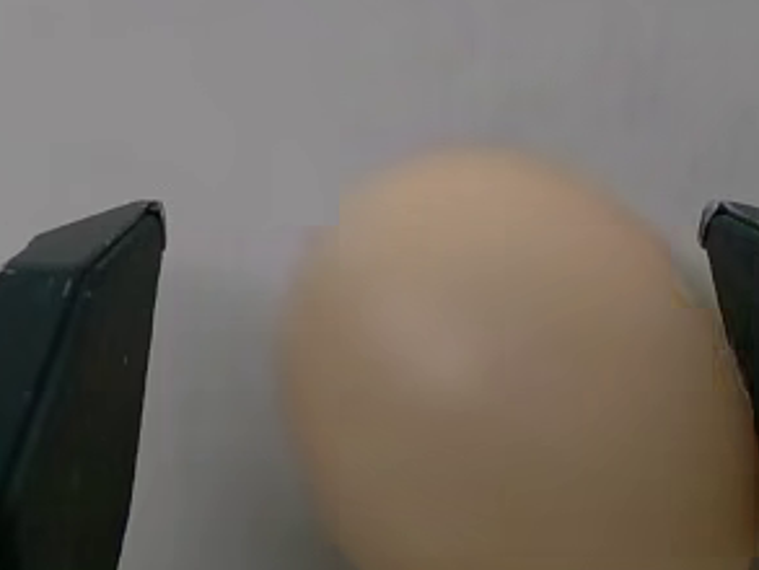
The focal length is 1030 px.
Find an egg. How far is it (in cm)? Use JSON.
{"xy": [514, 402], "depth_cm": 7.9}
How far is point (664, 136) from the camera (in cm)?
11.9
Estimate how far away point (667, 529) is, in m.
0.078
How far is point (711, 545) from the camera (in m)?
0.079
